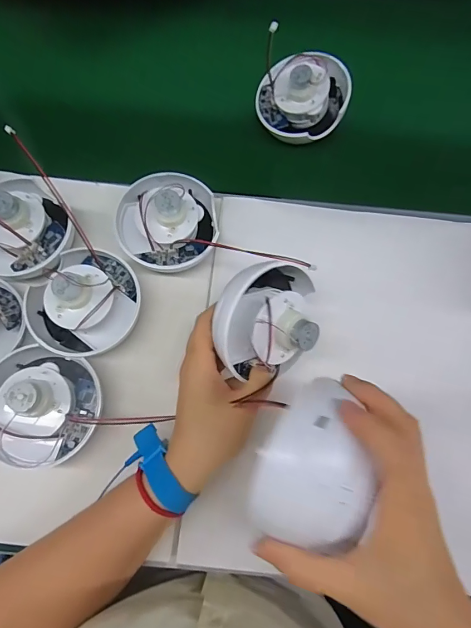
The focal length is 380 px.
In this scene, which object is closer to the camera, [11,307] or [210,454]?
[210,454]

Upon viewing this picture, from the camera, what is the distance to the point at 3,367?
1.164 ft

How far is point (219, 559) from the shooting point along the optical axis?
0.352 meters

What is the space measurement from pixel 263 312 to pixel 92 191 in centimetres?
26.5

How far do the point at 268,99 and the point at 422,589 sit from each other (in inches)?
19.19

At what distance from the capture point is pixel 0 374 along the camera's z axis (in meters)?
0.354

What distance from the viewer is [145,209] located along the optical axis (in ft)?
1.245

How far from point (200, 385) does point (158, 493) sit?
85 mm

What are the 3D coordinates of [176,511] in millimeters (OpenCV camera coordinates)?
(-44, 148, 288)

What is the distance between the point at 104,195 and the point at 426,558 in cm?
44.0

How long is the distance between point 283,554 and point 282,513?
0.023m

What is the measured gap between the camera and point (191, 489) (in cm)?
29.0

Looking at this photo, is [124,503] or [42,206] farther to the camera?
[42,206]

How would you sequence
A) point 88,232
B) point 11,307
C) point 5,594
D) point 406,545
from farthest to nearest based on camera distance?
point 88,232, point 11,307, point 5,594, point 406,545

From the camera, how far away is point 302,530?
8.99 inches

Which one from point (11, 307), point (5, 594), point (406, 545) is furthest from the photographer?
point (11, 307)

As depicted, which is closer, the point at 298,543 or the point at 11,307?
the point at 298,543

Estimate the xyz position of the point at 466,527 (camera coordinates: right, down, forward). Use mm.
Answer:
(256, 236, 426)

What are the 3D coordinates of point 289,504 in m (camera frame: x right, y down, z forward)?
(0.033, 0.114, 0.231)

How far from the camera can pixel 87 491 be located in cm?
37.7

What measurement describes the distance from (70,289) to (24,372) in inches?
3.33

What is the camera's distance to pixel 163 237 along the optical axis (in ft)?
1.254

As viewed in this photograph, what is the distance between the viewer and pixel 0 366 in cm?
35.4
